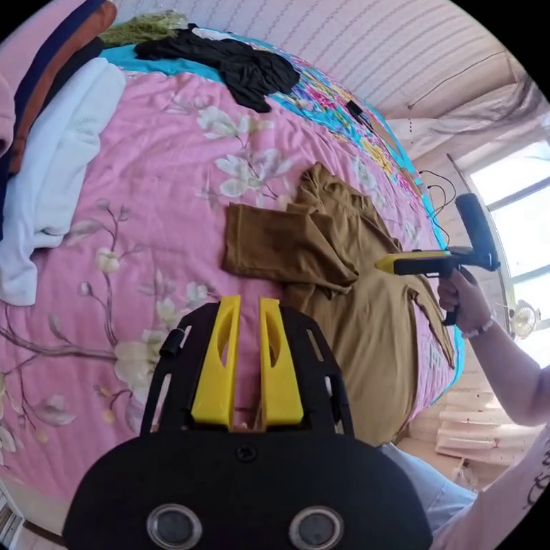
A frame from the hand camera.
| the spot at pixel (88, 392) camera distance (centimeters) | 11.5 |
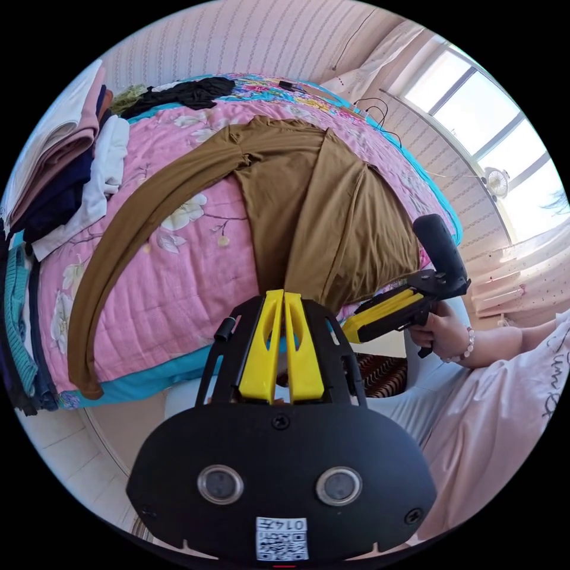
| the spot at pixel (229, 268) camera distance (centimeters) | 22.5 |
